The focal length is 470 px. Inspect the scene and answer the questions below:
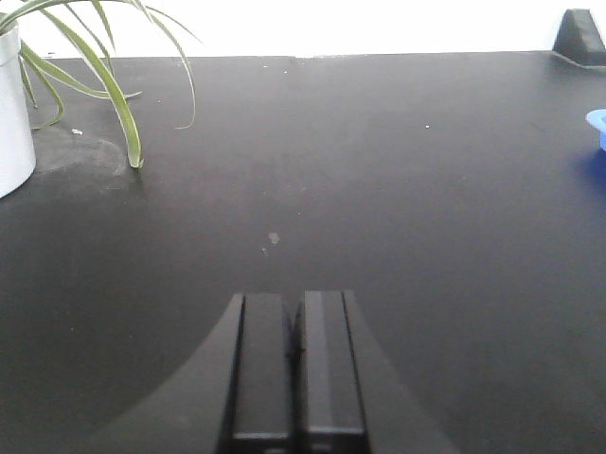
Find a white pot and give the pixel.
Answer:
[11, 113]

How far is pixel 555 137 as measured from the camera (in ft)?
1.78

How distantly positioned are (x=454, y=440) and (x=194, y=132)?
41.7 cm

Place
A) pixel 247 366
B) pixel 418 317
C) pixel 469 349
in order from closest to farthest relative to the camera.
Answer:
pixel 247 366
pixel 469 349
pixel 418 317

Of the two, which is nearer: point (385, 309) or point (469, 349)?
point (469, 349)

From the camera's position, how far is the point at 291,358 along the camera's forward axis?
0.314ft

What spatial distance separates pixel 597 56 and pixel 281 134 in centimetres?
58.0

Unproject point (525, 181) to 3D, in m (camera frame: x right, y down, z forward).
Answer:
(0.227, -0.025, 0.460)

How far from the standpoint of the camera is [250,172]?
47.1 centimetres

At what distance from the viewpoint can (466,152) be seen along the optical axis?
508mm

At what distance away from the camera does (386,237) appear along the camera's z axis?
38.3 centimetres

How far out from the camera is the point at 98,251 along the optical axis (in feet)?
1.20

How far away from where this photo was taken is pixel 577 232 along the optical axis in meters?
0.39

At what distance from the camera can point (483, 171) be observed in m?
0.47

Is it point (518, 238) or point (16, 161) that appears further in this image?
point (16, 161)

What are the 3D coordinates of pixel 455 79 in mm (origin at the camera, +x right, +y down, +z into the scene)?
(246, -192, 707)

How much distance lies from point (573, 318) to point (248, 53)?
652mm

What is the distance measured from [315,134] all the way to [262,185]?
12.8 centimetres
